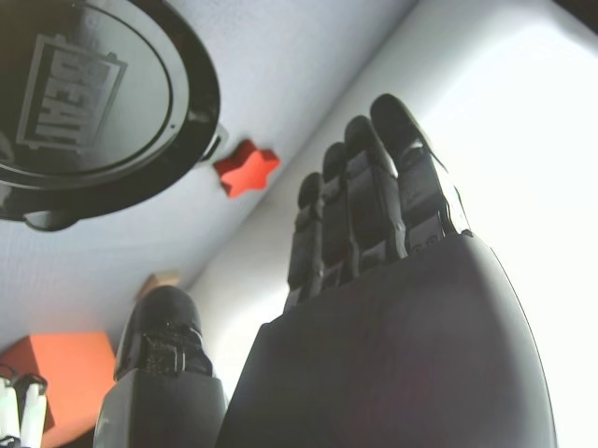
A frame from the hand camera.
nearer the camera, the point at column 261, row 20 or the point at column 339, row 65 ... The point at column 261, row 20
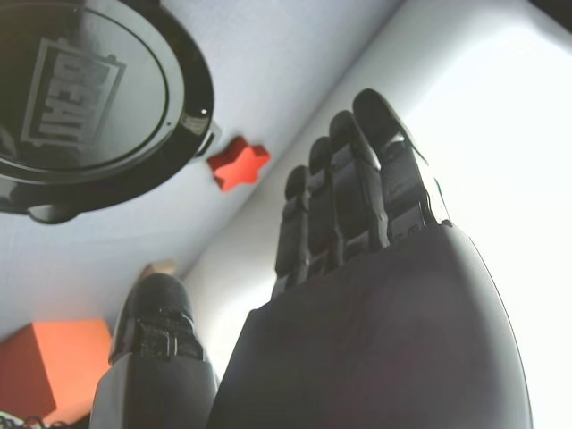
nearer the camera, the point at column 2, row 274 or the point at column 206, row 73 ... The point at column 206, row 73
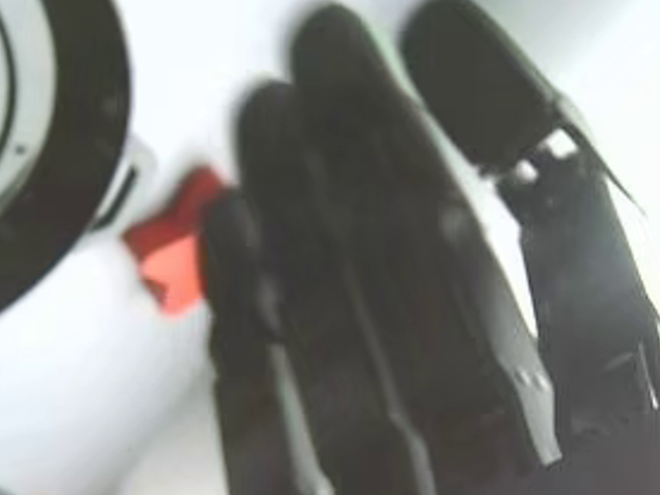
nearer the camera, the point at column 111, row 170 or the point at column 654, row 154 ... The point at column 111, row 170
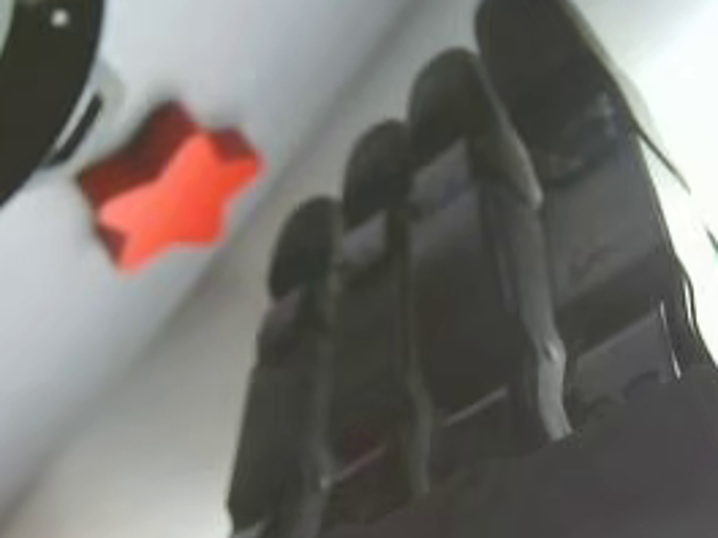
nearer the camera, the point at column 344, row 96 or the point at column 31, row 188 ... The point at column 31, row 188
